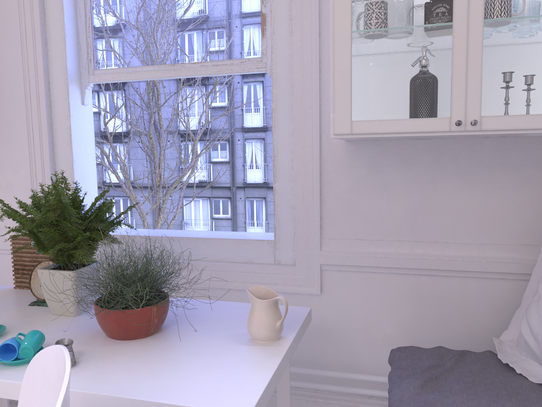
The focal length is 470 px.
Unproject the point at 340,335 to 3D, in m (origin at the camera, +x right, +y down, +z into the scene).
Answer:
(0.30, 0.57, 2.01)

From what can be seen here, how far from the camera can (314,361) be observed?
2.05 meters

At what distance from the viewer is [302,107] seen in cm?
194

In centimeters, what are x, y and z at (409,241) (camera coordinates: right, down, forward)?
(56, 15, 189)

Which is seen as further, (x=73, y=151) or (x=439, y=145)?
(x=73, y=151)

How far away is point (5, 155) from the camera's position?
2376 mm

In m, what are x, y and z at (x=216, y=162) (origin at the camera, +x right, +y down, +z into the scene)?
(-0.66, -0.49, 5.65)

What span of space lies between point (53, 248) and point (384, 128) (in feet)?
3.89

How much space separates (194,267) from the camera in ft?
7.08

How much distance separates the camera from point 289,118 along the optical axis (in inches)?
78.8

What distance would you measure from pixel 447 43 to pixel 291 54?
0.73 m

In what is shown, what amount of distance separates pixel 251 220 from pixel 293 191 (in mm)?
3597

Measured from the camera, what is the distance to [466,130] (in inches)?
56.1

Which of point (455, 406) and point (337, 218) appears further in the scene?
point (337, 218)

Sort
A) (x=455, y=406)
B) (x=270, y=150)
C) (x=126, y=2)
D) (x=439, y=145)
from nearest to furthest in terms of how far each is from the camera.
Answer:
(x=455, y=406)
(x=439, y=145)
(x=126, y=2)
(x=270, y=150)

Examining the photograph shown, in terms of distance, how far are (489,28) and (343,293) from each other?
1.13 meters

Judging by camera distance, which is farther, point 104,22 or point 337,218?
point 104,22

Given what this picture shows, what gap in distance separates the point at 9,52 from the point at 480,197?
7.42ft

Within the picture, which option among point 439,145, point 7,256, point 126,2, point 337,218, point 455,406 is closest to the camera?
point 455,406

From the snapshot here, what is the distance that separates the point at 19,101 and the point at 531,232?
7.78ft

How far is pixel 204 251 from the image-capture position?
218 cm

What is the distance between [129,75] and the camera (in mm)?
2286

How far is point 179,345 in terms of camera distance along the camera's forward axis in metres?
1.41
